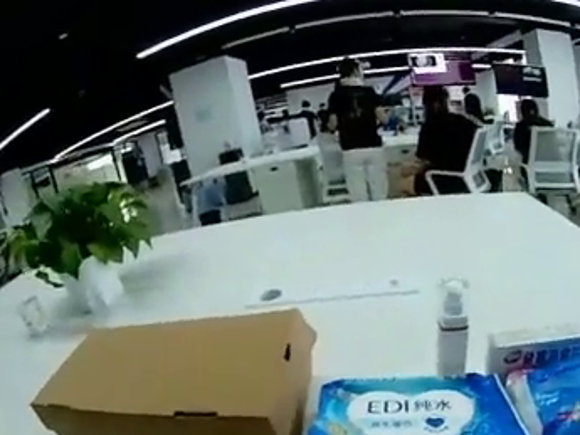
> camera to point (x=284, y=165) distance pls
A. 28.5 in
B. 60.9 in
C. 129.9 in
C. 129.9 in
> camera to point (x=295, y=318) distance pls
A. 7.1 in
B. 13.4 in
B. 13.4 in
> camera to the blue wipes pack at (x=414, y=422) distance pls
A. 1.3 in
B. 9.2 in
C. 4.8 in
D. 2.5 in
B. 9.2 in
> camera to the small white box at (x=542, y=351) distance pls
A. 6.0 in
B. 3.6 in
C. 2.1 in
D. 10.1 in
D. 10.1 in
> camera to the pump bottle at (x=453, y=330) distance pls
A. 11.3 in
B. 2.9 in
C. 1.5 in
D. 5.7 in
A. 11.3 in
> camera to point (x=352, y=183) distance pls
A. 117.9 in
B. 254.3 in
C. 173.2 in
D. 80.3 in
A. 117.9 in
